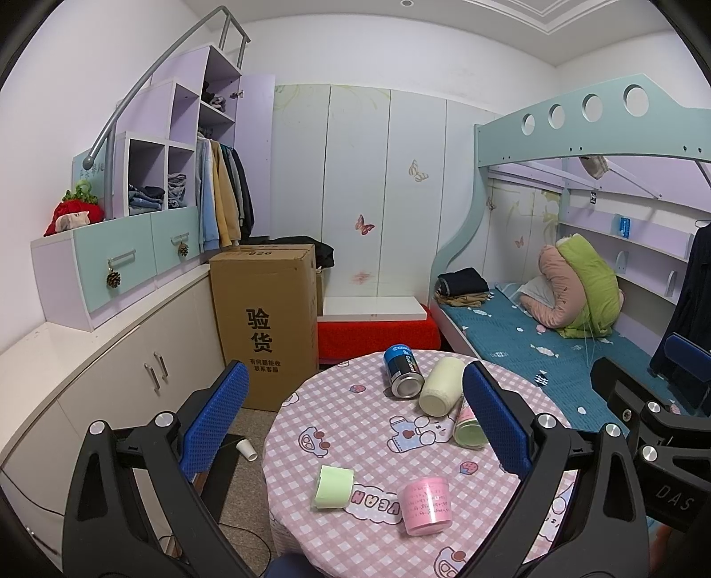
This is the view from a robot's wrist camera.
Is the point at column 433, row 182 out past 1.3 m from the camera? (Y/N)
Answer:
Y
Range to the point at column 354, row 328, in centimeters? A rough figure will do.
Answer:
It's 155 cm away.
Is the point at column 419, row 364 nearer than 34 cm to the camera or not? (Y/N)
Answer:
N
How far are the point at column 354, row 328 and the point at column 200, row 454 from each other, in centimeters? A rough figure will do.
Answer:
Close to 150 cm.
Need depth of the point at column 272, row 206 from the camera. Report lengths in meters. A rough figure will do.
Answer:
It's roughly 1.68 m from the lens.
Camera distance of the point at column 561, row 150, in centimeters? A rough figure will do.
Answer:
Close to 81 cm.
